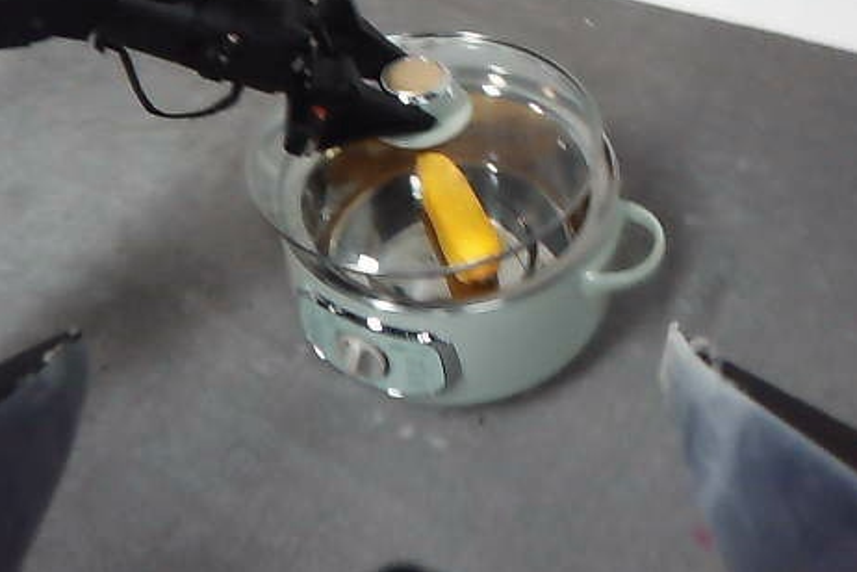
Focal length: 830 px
[request] In this image, how far are the gripper's fingertips from the pot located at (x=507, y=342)?
[A] 20.5 cm
[B] 40.6 cm
[C] 10.3 cm
[reply] [B] 40.6 cm
